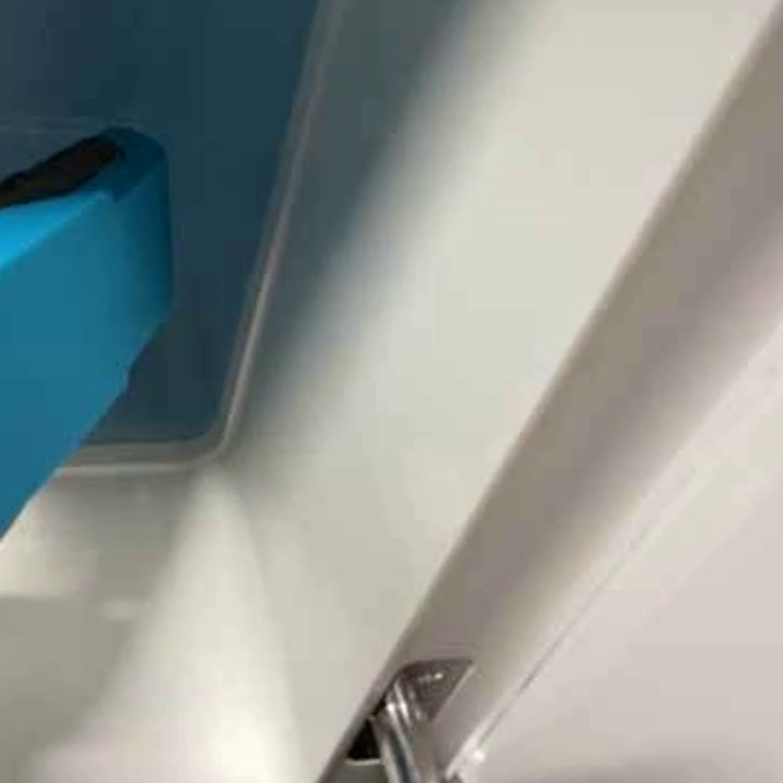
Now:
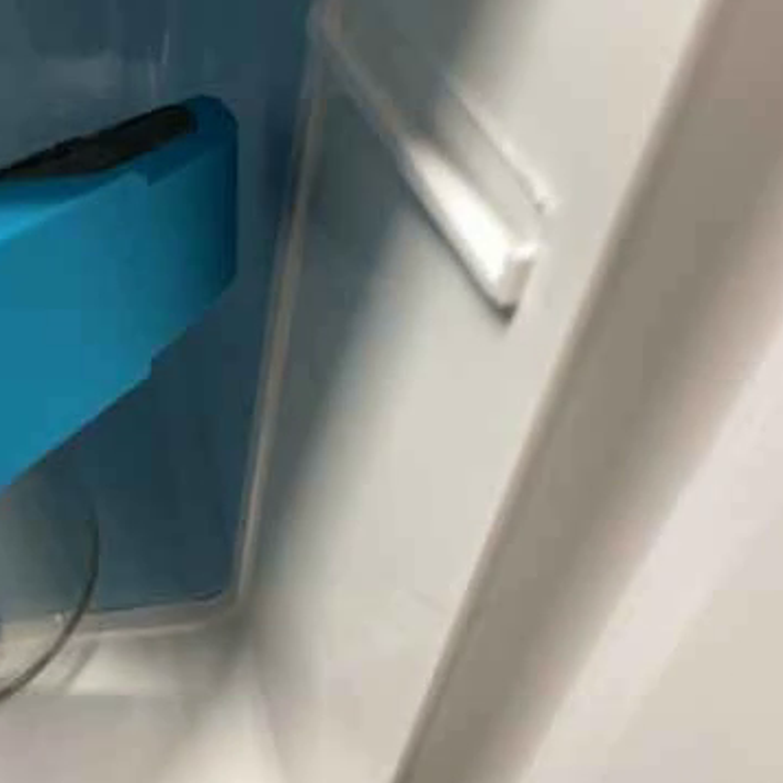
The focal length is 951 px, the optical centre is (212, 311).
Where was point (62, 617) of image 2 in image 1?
hidden
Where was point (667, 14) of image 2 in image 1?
out of view
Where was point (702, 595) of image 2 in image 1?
out of view
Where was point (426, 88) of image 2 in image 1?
out of view
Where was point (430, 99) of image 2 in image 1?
out of view
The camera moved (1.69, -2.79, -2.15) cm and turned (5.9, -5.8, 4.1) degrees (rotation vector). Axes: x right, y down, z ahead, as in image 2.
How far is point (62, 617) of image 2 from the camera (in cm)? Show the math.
Match in image 1: hidden, so can't triangulate
Depth by eye ≈ 23.3 cm
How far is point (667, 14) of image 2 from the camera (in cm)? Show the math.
Match in image 1: out of view, so can't triangulate
Depth by eye ≈ 7.5 cm
